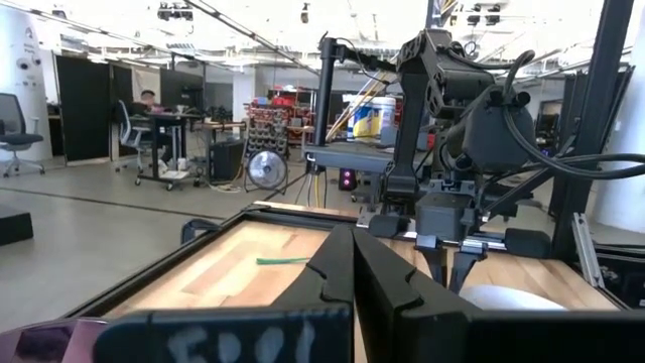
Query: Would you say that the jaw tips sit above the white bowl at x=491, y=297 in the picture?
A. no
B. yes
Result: B.
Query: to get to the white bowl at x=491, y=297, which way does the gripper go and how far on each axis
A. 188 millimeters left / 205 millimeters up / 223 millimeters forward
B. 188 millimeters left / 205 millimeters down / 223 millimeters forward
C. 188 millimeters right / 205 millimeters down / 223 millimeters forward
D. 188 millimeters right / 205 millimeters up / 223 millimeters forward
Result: C.
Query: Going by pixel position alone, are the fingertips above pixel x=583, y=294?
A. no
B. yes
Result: B.
